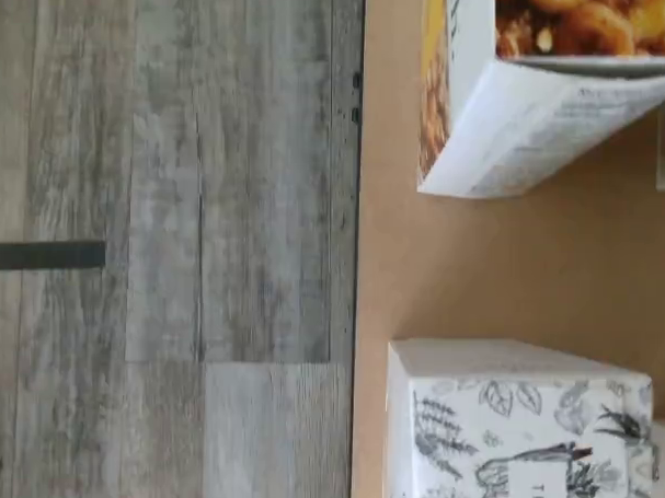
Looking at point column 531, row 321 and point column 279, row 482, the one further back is point column 279, row 482.
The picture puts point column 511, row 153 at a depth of 9.9 inches.
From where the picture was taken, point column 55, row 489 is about 17.0 inches away.
